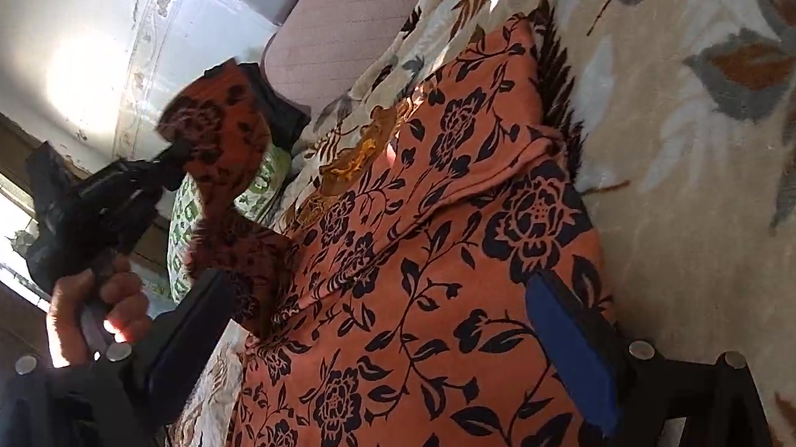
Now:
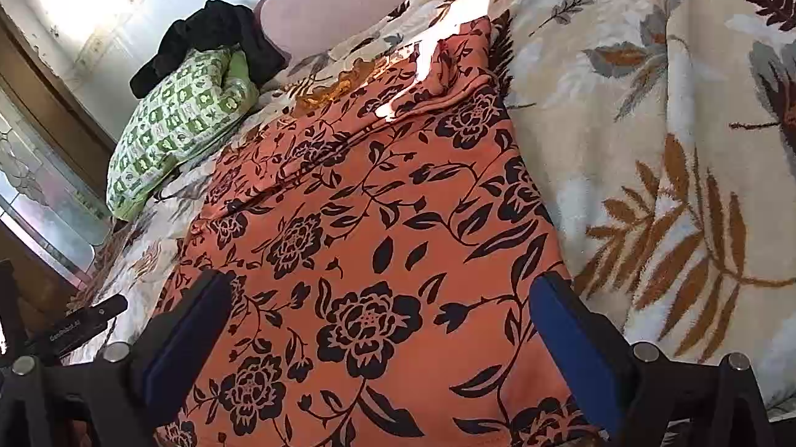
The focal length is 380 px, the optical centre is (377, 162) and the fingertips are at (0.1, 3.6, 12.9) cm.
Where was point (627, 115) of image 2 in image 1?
[789, 217]
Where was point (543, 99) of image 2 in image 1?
[641, 173]
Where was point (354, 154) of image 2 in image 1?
[385, 278]
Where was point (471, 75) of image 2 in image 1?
[521, 141]
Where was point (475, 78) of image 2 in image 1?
[527, 145]
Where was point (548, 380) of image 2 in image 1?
out of view
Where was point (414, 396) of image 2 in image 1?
out of view
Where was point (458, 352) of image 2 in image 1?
out of view
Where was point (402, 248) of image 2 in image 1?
out of view
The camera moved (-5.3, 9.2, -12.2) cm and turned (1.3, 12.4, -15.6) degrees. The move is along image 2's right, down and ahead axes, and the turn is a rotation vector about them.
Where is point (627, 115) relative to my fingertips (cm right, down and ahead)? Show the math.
Match in image 1: (789, 217)
Lens distortion: too large to triangulate
Depth by eye ≈ 21.9 cm
Right of the camera ≈ 17.1 cm
Down from the camera ≈ -3.2 cm
From the fingertips = (right, down, depth) - fingertips = (17.1, -3.2, 21.9) - (0.1, 3.6, 12.9) = (17.0, -6.8, 9.0) cm
If I closed now, would that point be between the fingertips? no
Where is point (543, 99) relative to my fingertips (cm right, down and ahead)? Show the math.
Match in image 1: (641, 173)
Lens distortion: too large to triangulate
Depth by eye ≈ 28.4 cm
Right of the camera ≈ 13.4 cm
Down from the camera ≈ -5.1 cm
From the fingertips = (right, down, depth) - fingertips = (13.4, -5.1, 28.4) - (0.1, 3.6, 12.9) = (13.3, -8.7, 15.5) cm
If I closed now, would that point be between the fingertips? no
